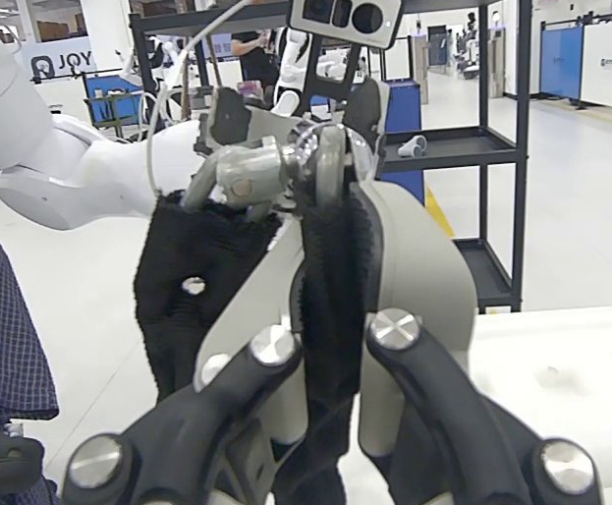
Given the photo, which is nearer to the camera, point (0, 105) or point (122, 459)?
point (122, 459)

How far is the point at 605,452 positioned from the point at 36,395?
0.743 meters

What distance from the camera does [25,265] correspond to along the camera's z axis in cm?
271.5

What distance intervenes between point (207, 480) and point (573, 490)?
5.3 centimetres

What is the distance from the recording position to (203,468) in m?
0.074

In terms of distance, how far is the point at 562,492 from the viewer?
66 millimetres

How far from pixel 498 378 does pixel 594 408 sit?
0.313 ft

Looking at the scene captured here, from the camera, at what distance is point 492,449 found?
0.231ft

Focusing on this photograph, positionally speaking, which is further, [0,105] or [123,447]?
[0,105]

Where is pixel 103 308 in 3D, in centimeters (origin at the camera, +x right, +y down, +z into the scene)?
(-91.3, 24.8, 222.4)

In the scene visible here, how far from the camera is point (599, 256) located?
197.3 centimetres

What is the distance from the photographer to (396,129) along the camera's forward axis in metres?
1.715

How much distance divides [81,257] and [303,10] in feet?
9.253

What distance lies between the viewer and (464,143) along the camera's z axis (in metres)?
1.040

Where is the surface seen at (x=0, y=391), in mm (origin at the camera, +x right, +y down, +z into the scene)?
(-430, 194, 707)

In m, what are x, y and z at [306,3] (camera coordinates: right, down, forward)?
(-0.002, -0.146, 0.269)

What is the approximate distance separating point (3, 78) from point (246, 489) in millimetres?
448

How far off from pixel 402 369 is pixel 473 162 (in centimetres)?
91.2

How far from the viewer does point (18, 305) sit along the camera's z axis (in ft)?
2.615

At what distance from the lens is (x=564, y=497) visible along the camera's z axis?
2.60 inches

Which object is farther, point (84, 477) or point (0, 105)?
point (0, 105)
